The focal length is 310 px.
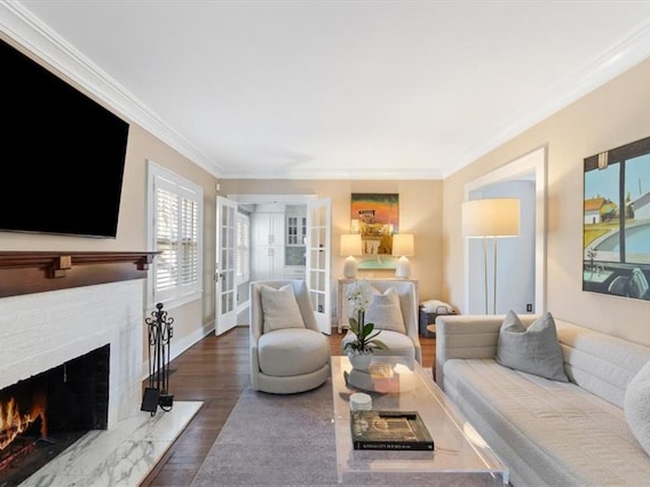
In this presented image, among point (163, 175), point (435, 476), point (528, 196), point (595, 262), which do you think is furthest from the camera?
point (528, 196)

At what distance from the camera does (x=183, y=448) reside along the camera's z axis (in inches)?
80.2

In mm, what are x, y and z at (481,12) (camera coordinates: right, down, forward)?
(833, -1234, 1668)

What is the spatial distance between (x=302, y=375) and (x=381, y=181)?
3348 mm

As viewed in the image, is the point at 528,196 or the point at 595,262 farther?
the point at 528,196

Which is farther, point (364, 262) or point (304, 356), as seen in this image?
point (364, 262)

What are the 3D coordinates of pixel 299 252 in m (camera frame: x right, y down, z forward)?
(-0.59, 0.20, 7.24)

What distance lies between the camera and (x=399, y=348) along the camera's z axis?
272 centimetres

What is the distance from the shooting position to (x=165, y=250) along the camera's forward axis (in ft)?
11.3

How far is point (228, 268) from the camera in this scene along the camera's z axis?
195 inches

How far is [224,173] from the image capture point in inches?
200

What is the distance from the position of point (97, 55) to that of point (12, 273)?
1499mm

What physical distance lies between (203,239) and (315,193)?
6.07 feet

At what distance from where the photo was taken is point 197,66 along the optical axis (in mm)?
2199

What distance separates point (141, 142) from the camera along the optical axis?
3013mm

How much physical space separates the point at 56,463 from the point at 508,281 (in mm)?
5145

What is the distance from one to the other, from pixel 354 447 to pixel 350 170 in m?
4.12

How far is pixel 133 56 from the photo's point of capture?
2.10m

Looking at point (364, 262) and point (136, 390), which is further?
point (364, 262)

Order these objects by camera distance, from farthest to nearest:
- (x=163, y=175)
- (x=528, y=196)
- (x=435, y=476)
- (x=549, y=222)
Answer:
(x=528, y=196)
(x=163, y=175)
(x=549, y=222)
(x=435, y=476)

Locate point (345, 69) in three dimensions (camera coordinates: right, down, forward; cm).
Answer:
(14, -123, 221)

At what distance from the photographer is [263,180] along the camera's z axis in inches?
202

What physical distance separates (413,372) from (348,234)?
285 centimetres
